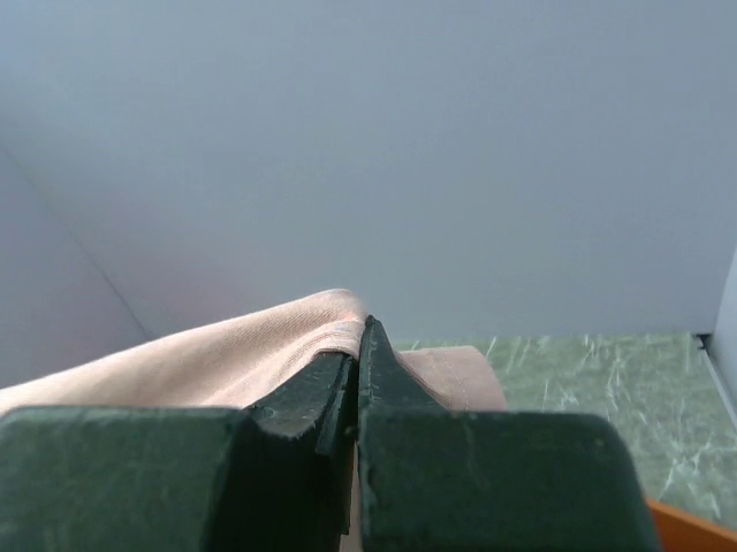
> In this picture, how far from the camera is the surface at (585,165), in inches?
24.6 inches
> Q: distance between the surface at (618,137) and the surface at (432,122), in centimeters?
24.7 centimeters
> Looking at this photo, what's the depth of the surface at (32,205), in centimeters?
86.8 centimeters
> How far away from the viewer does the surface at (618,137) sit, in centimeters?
59.3 centimeters
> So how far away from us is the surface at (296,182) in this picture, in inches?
29.2 inches
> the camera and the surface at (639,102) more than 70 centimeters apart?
No
